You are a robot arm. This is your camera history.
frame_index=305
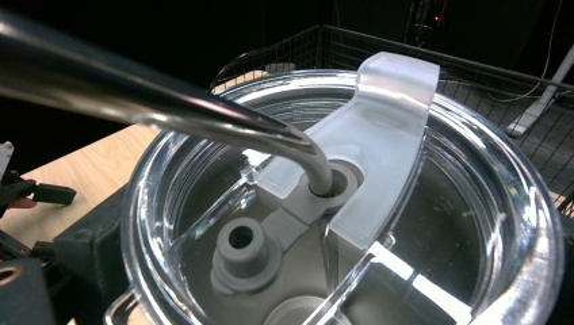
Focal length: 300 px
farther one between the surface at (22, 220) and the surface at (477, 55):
the surface at (477, 55)
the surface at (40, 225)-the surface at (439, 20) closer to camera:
the surface at (40, 225)
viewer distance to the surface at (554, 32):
149 centimeters
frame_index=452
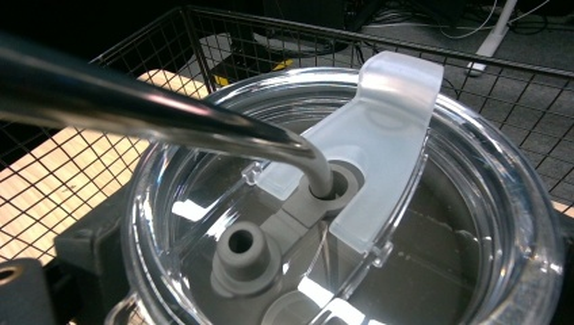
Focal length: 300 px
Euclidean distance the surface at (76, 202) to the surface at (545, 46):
191 centimeters
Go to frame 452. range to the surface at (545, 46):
139 centimeters
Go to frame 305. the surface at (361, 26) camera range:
153 centimeters
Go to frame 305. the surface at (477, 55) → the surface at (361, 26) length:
64 centimeters
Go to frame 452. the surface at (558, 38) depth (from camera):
142 centimeters
